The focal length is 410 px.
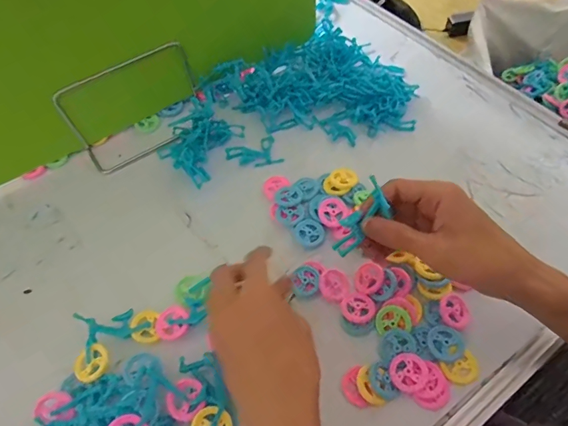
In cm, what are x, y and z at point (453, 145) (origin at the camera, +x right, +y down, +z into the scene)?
(19.5, -7.8, 46.3)

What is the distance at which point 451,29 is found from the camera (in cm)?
131.6

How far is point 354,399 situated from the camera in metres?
0.32

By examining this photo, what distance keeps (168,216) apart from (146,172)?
66 millimetres

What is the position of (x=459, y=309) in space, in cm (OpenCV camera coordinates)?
(15.2, 8.3, 34.8)

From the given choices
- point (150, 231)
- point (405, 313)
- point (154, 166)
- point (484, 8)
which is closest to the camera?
point (405, 313)

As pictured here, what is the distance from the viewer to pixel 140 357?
33.2 centimetres

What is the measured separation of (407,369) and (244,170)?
10.27 inches

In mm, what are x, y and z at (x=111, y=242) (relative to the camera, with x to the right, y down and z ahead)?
(-175, 30, 413)

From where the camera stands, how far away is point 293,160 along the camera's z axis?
0.46m

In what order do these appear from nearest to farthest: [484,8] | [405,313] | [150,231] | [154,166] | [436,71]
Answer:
[405,313]
[150,231]
[154,166]
[436,71]
[484,8]

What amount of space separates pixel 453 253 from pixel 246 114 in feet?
1.00

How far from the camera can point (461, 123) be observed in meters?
0.48

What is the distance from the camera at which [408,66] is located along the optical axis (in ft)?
1.75

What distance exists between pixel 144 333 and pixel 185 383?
2.41 inches

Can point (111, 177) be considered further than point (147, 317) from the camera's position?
Yes

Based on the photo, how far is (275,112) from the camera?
487 mm

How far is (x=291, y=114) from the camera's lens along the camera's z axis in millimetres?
486

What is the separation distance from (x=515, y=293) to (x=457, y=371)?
0.262ft

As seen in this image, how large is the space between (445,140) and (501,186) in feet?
0.27

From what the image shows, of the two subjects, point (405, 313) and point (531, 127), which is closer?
point (405, 313)

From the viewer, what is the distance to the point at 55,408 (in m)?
0.32
